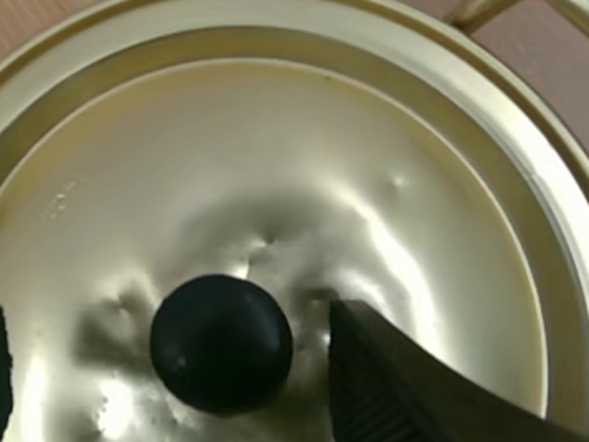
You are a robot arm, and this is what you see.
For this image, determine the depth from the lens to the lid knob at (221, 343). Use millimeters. About 109 mm.
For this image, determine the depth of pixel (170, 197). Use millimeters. About 139 mm.
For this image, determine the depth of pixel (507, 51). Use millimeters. About 222 mm.
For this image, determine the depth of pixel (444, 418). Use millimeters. About 79 mm.
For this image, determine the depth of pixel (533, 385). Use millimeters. About 138 mm.
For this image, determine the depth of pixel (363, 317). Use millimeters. About 115 mm.
